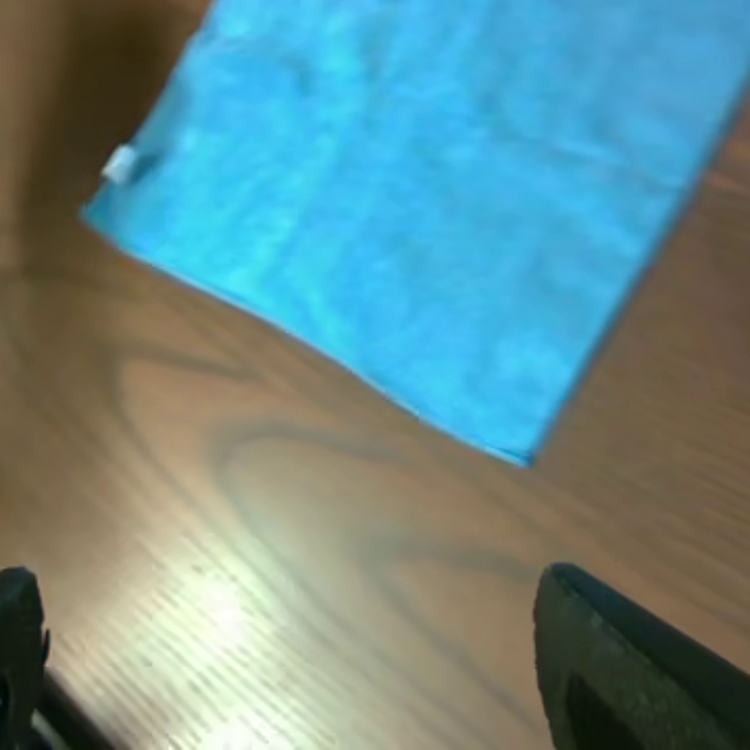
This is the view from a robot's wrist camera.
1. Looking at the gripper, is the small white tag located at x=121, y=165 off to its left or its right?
left
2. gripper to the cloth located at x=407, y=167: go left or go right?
right
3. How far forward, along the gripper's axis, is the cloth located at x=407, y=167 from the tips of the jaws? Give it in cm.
29.9 cm
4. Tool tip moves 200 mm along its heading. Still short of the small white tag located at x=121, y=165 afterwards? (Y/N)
Y
